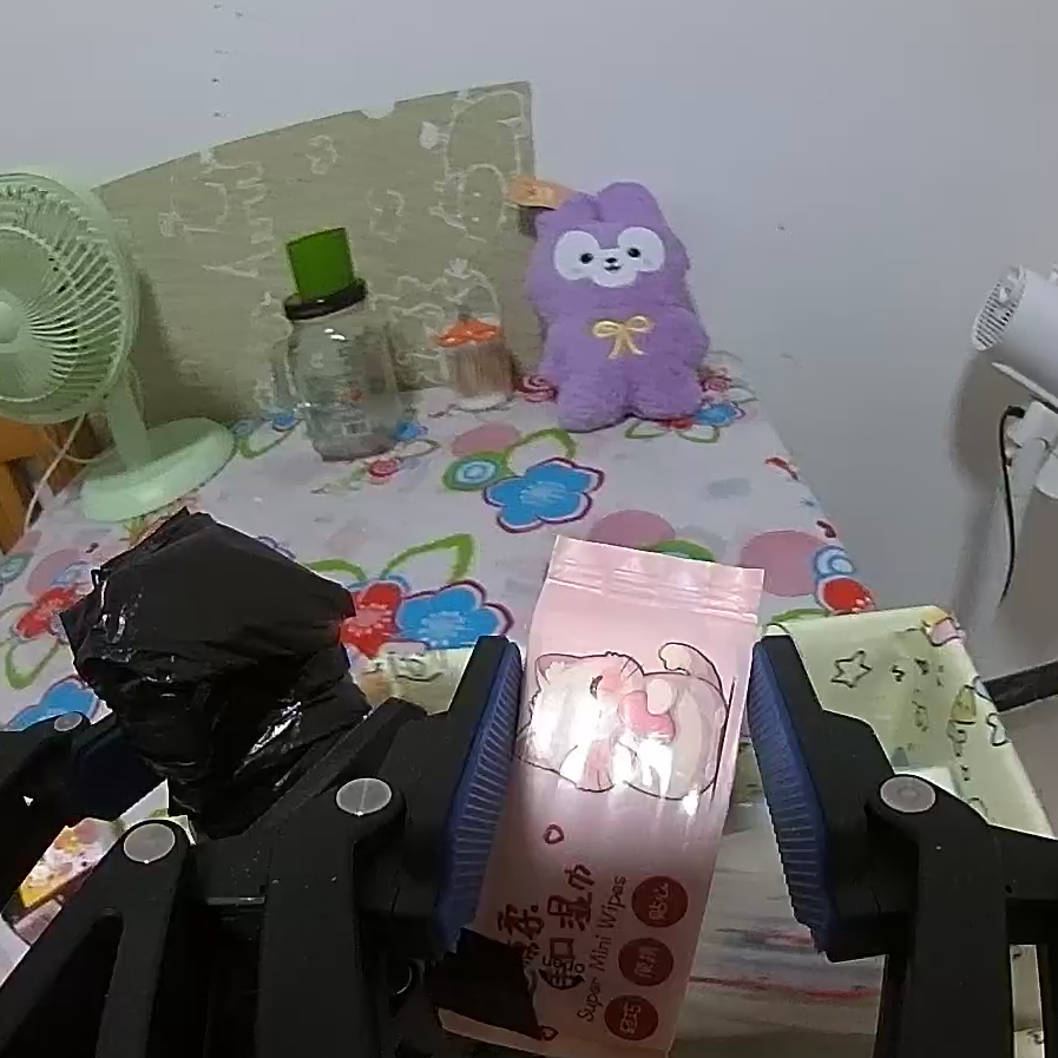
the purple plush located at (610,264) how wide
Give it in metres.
I'd say 0.122 m.

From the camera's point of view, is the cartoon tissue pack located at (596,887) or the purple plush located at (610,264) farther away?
The purple plush, I'd say.

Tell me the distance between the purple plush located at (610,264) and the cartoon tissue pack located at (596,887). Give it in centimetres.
53.2 cm or so.

